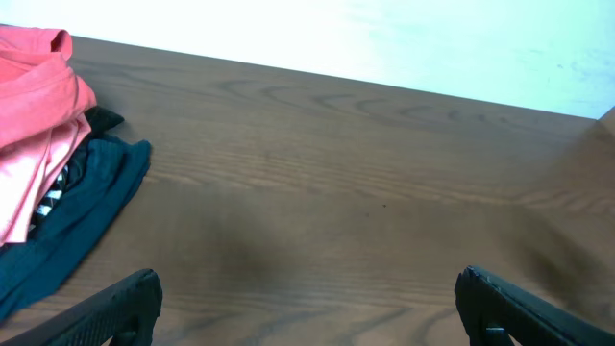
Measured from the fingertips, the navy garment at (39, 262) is 36.2 cm away.
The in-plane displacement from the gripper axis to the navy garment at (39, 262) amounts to 27.9 cm left and 15.1 cm down.
